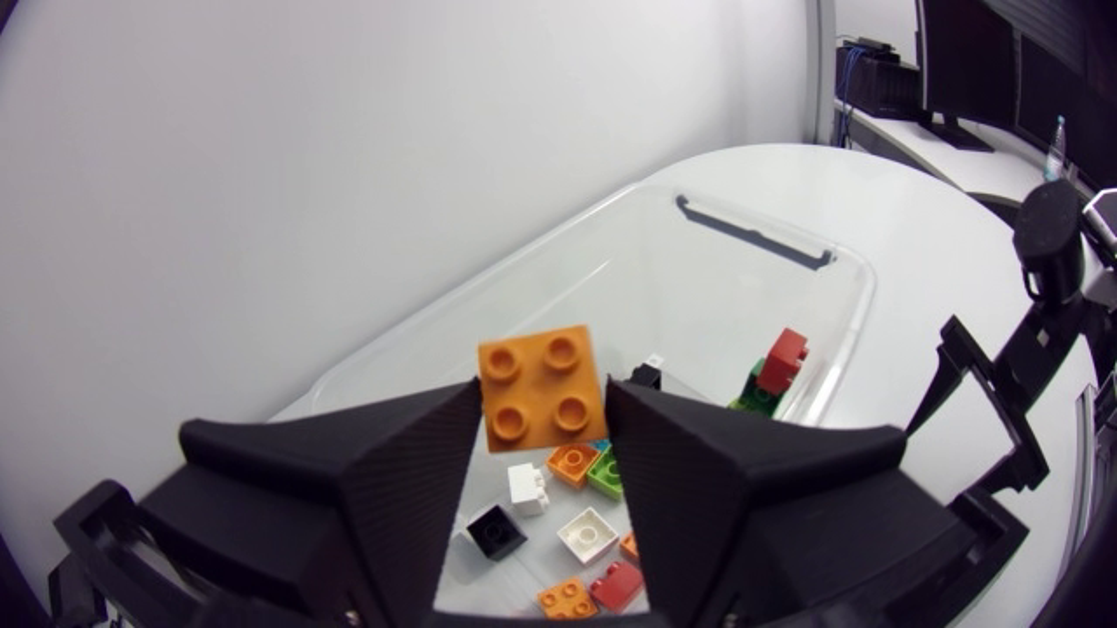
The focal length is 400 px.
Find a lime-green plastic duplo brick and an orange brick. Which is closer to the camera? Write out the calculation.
Lime-green plastic duplo brick: at (603, 473), depth ≈ 27.5 cm
Orange brick: at (541, 391), depth ≈ 10.1 cm
Depths: 10.1 < 27.5
Answer: orange brick
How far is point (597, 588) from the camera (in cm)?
19.3
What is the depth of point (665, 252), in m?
0.30
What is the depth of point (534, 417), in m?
0.10
